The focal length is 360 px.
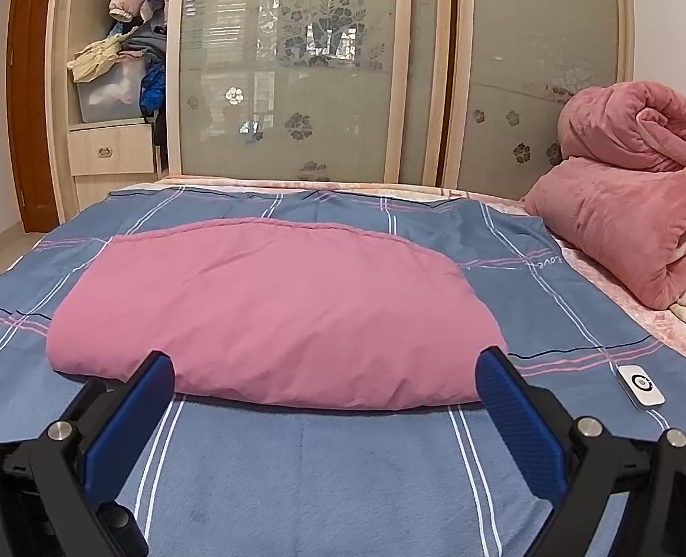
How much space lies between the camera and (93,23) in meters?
1.044

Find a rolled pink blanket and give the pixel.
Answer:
(645, 200)

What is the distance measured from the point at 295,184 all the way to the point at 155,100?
0.628 metres

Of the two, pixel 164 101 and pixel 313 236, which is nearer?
pixel 313 236

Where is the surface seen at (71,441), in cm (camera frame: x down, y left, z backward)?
(4.1, 6.4, -6.3)

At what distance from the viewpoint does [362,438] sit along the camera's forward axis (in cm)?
36.2

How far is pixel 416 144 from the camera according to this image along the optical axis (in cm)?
124.1

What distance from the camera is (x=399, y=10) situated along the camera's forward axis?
0.968 m

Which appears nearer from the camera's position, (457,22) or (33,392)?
(33,392)

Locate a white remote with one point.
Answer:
(640, 384)

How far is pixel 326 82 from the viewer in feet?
3.608

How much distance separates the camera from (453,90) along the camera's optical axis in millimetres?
1123

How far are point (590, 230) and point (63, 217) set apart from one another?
1.933 meters

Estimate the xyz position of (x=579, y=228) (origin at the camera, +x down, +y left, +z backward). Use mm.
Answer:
(-119, -636, -819)

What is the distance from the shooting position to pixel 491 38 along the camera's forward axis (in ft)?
3.324

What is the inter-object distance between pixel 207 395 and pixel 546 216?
105.0 centimetres

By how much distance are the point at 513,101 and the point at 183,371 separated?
4.441 ft

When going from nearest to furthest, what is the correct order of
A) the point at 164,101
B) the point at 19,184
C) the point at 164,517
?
the point at 164,517, the point at 164,101, the point at 19,184

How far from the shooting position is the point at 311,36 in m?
1.014
